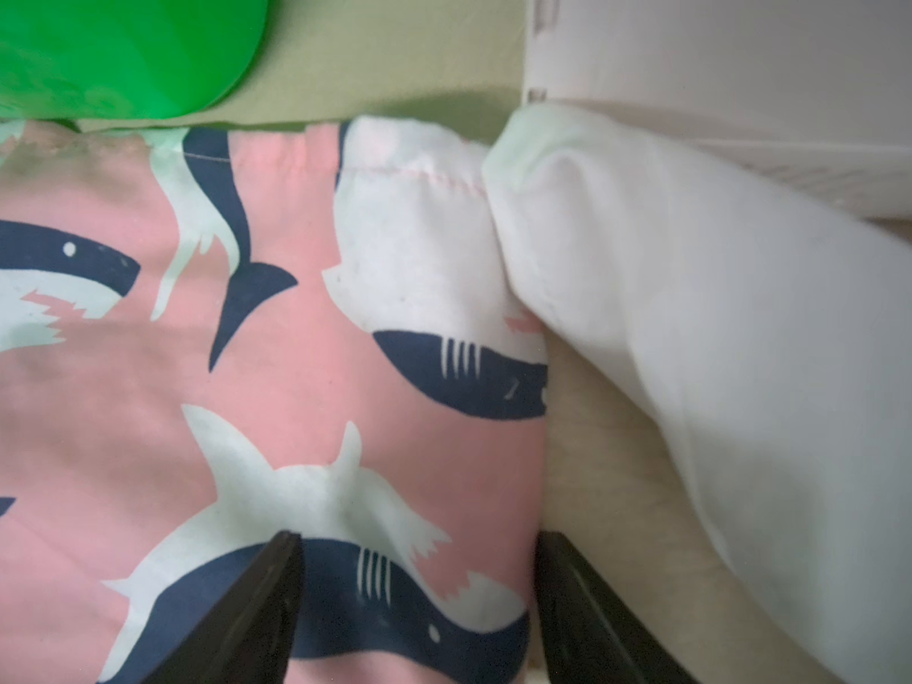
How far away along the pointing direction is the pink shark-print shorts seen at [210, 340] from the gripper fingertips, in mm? 43mm
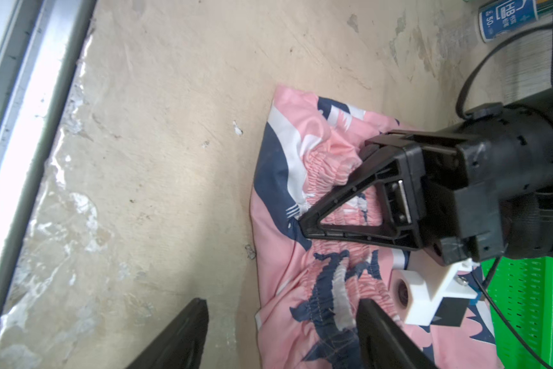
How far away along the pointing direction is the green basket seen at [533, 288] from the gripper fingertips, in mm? 146mm
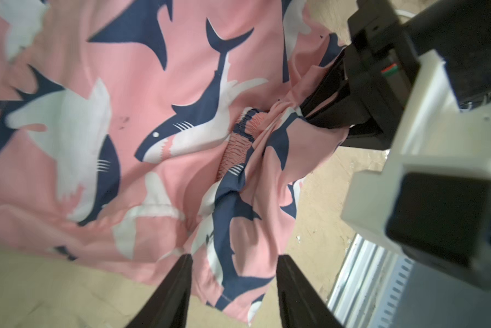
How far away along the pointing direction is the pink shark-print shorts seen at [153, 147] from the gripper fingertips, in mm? 84mm
